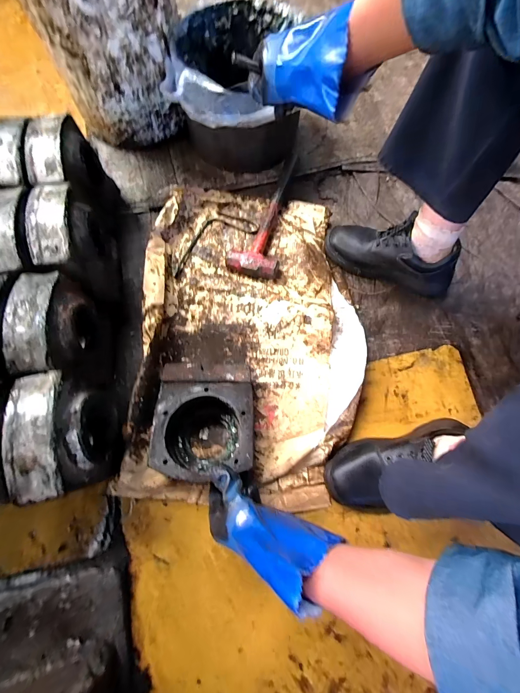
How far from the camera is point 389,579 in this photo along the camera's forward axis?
0.276 meters

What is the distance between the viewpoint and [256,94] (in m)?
0.451

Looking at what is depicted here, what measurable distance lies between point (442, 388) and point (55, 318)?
67.9cm

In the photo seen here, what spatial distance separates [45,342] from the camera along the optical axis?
0.402 meters

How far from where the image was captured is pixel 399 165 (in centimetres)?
47.3

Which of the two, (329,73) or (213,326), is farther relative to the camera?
(213,326)

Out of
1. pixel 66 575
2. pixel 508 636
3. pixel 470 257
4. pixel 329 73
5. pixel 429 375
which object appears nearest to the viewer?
pixel 508 636

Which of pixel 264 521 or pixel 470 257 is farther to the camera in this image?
pixel 470 257

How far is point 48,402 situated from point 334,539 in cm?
38.8

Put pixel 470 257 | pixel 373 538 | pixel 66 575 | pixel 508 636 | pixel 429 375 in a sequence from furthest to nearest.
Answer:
pixel 470 257 → pixel 429 375 → pixel 373 538 → pixel 66 575 → pixel 508 636

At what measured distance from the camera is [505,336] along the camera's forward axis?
61.1 centimetres

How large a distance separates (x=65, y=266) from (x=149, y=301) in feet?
0.476

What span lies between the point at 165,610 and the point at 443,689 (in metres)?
0.401

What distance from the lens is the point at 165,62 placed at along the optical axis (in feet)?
1.907

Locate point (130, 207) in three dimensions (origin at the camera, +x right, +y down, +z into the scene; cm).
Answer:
(-30.2, -32.6, 68.6)

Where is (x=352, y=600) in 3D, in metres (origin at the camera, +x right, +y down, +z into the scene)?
(0.086, 0.236, 0.273)

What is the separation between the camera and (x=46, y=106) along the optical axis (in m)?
0.755

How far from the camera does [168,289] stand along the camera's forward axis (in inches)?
24.30

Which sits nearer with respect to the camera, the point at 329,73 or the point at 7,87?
the point at 329,73

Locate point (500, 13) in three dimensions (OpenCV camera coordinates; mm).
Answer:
(181, -251, 221)

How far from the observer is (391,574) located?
0.920 ft

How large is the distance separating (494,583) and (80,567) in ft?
1.724

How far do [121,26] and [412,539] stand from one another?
102.8cm
